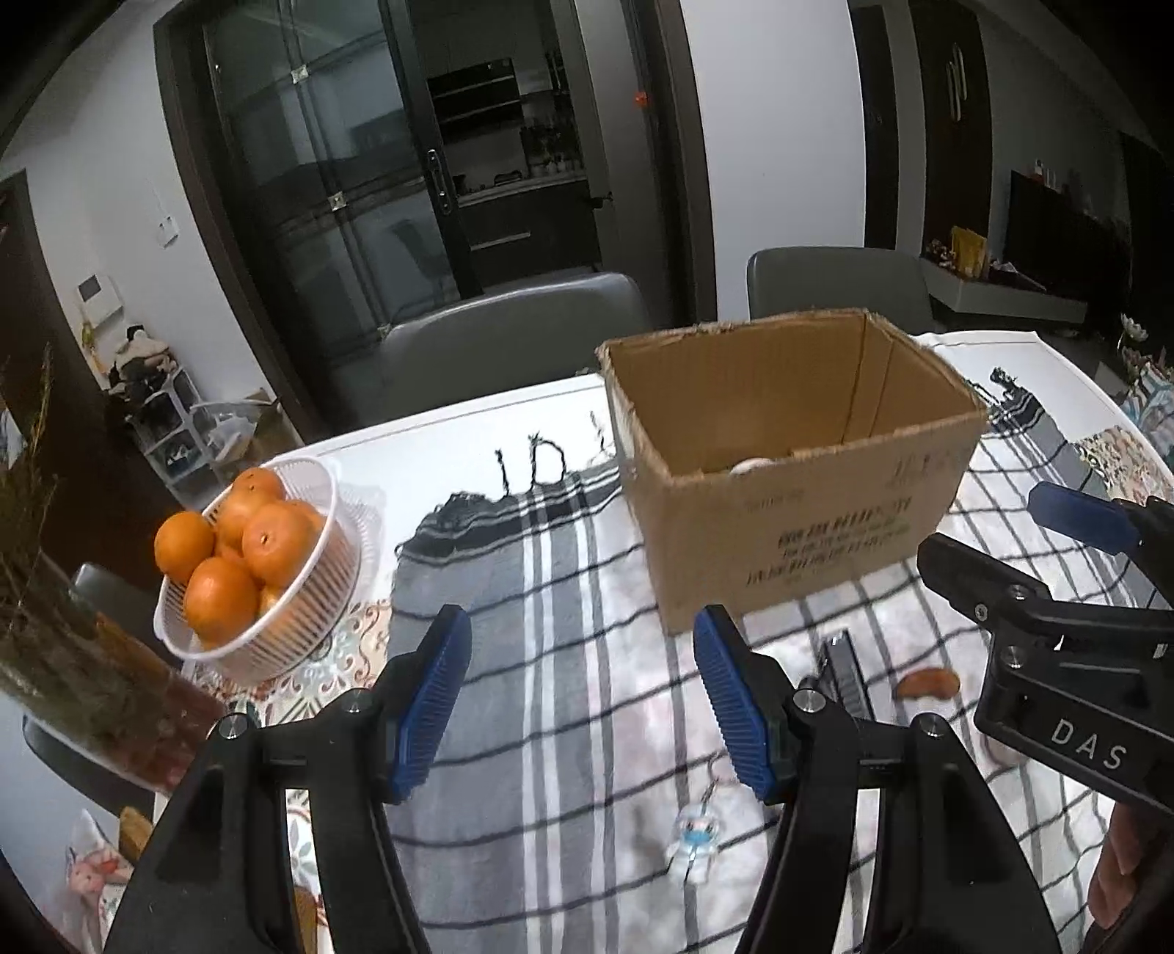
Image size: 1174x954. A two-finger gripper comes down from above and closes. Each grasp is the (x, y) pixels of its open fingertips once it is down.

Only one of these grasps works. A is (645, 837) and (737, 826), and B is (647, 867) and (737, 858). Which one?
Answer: A

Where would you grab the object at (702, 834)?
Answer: [[647, 839], [735, 830]]

